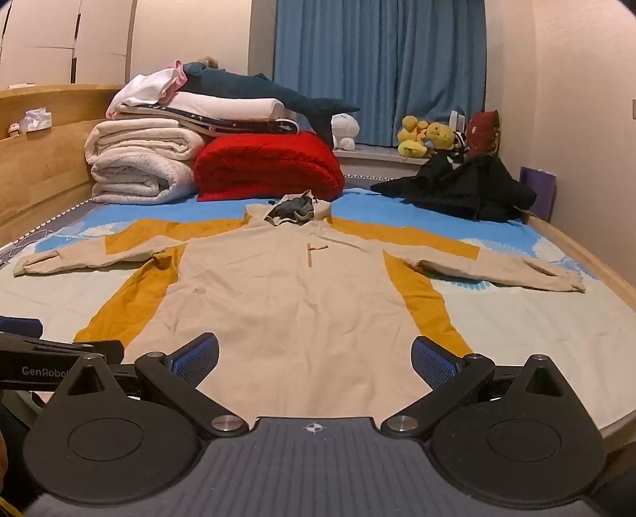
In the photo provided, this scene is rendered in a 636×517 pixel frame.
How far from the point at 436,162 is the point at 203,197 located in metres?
1.08

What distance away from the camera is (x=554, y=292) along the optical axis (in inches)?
21.67

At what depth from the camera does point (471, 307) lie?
0.50 metres

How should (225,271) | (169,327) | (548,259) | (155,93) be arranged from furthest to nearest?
1. (155,93)
2. (548,259)
3. (225,271)
4. (169,327)

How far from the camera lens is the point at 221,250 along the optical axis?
2.186 feet

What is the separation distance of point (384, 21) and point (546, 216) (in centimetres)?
184.7

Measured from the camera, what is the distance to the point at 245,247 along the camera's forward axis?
0.70 m

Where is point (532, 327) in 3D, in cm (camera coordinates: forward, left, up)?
(43.8, -40.2, -11.1)

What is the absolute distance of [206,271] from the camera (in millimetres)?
579

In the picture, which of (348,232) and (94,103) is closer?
(348,232)

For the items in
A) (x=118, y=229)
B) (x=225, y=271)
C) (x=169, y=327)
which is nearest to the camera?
(x=169, y=327)

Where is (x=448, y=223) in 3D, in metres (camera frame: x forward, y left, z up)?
(0.964, -0.462, 0.154)

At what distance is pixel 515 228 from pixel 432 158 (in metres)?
0.59

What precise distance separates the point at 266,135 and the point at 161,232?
596 millimetres

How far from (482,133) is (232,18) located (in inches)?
62.43

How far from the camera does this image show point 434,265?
61.5cm

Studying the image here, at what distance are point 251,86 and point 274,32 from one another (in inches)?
45.88

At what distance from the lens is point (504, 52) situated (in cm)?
113.6

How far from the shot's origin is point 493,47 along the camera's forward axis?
1.24m

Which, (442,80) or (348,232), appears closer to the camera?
(348,232)

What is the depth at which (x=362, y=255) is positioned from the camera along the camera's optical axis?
683mm

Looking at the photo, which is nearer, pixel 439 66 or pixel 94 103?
pixel 94 103

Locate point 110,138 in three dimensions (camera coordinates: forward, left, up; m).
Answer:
(1.032, 0.956, 0.597)
